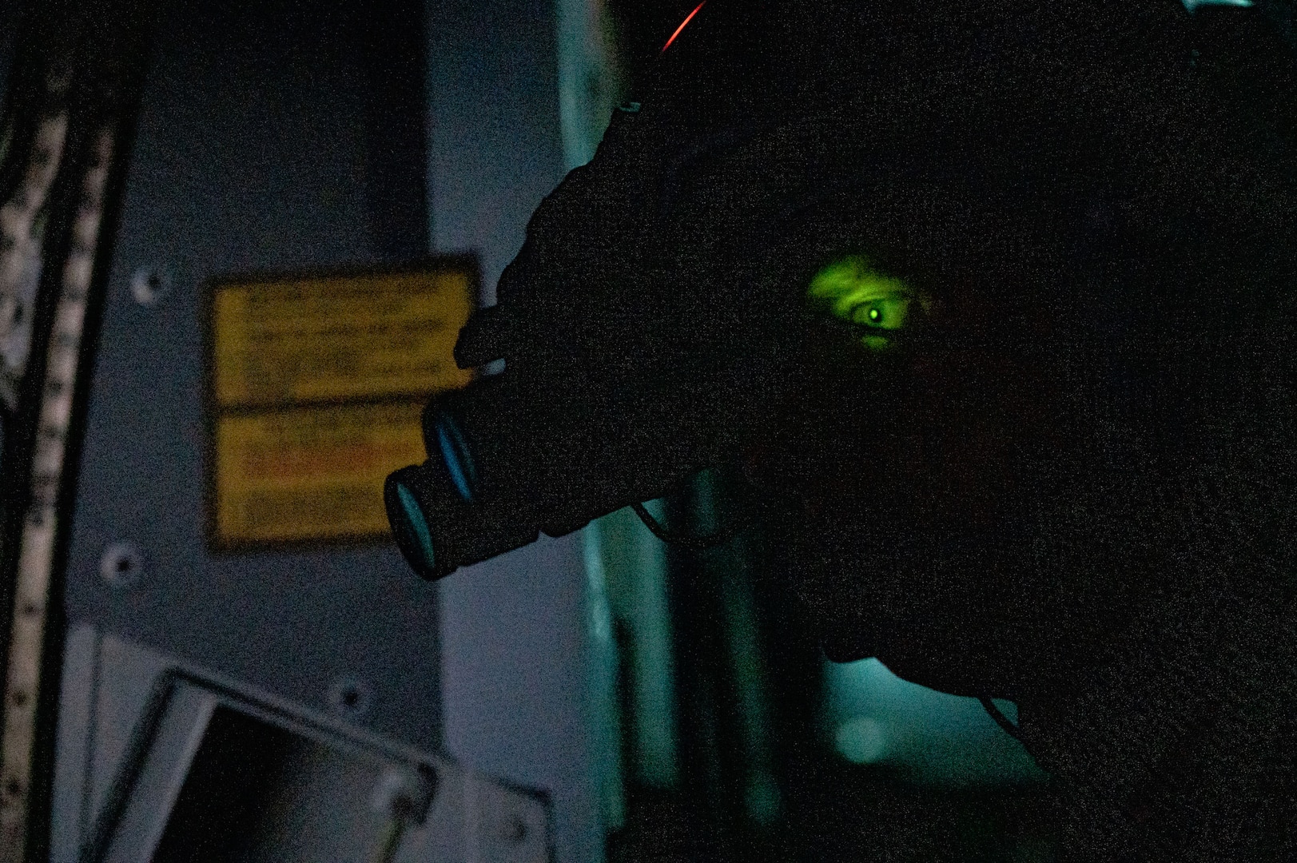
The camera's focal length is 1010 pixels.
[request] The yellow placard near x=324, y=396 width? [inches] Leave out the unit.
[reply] 8.2
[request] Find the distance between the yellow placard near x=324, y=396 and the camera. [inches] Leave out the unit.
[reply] 32.4
